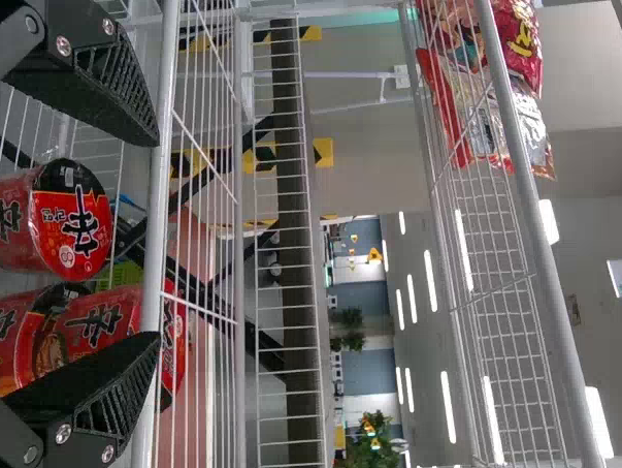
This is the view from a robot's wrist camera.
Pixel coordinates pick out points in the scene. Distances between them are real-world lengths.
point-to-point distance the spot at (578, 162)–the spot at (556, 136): 33 cm.
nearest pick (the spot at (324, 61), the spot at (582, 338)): The spot at (324, 61).
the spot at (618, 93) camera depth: 167 cm.
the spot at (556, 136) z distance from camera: 167 cm.
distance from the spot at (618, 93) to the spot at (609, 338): 130 cm.
